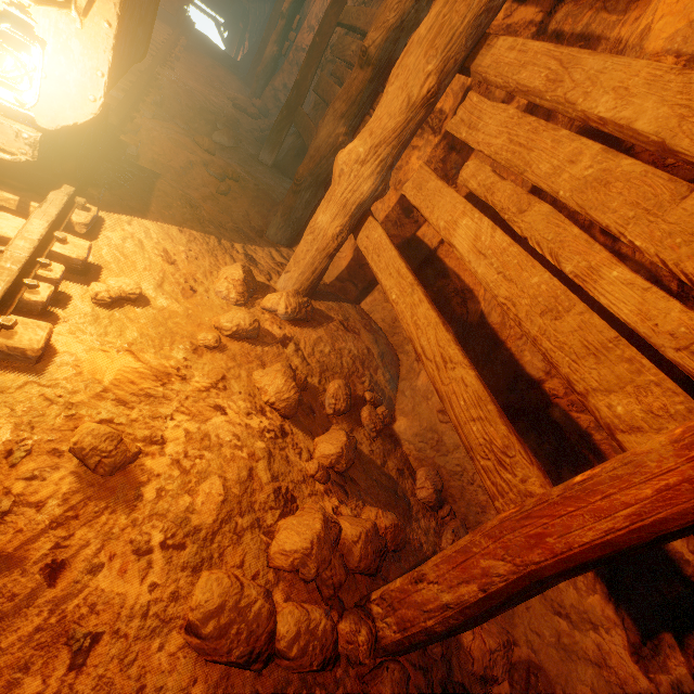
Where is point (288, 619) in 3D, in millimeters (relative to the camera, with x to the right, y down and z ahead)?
(-209, 985, 1253)

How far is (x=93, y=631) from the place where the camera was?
42.0 inches

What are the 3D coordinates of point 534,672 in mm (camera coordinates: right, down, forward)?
(891, 1553, 1653)

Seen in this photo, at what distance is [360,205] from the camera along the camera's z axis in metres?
2.77

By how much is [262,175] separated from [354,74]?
8.70 feet

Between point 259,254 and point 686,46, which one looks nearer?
point 686,46

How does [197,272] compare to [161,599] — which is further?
[197,272]

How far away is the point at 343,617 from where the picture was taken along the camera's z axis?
4.61ft

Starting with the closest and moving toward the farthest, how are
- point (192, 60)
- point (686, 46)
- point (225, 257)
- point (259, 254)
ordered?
point (686, 46), point (225, 257), point (259, 254), point (192, 60)

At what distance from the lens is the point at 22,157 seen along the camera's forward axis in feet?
6.15

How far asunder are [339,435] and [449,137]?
2.74m

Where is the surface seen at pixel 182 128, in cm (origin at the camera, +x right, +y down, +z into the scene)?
(-234, -311, 494)

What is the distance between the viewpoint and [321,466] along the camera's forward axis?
2.01m

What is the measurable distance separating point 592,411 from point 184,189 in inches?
158

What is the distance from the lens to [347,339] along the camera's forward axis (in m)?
3.09

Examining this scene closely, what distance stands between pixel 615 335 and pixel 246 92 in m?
11.1

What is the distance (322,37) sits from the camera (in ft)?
16.0

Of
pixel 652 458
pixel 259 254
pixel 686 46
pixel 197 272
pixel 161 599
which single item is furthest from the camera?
pixel 259 254

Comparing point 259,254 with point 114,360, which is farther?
point 259,254

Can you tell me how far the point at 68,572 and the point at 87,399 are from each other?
0.73 metres

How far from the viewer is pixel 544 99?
1775mm

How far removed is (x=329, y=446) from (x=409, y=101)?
7.75ft

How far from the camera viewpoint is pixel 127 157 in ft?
11.4
